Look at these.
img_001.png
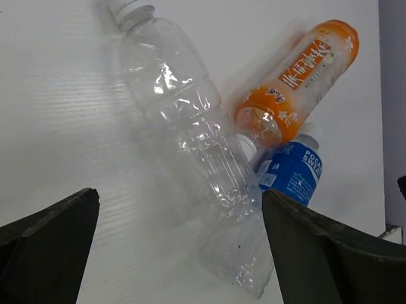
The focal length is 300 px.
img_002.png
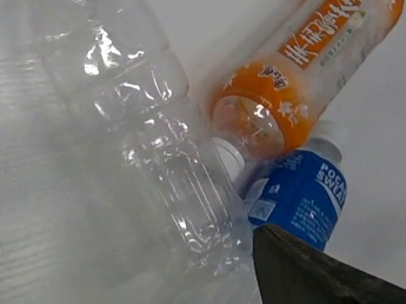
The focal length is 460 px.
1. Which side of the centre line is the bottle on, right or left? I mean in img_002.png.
Right.
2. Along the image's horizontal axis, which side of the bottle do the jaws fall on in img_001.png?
Left.
